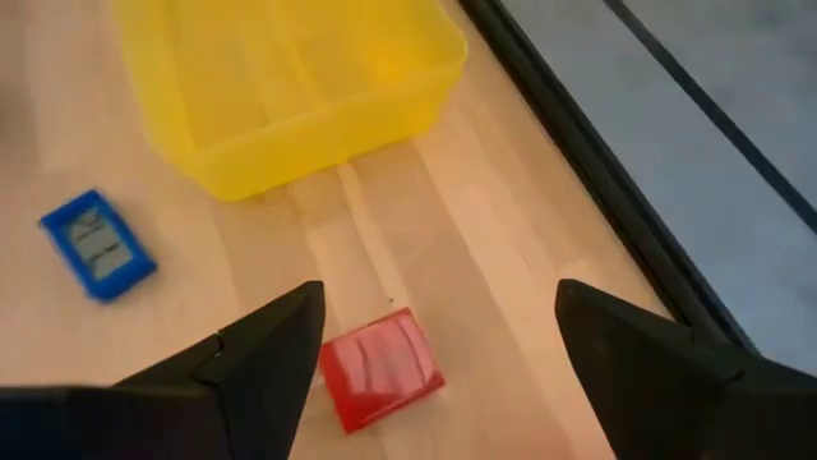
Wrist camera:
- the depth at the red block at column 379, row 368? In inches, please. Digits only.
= 8.2
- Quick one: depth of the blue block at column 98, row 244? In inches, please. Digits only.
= 9.5
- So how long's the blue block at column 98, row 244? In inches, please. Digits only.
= 2.6
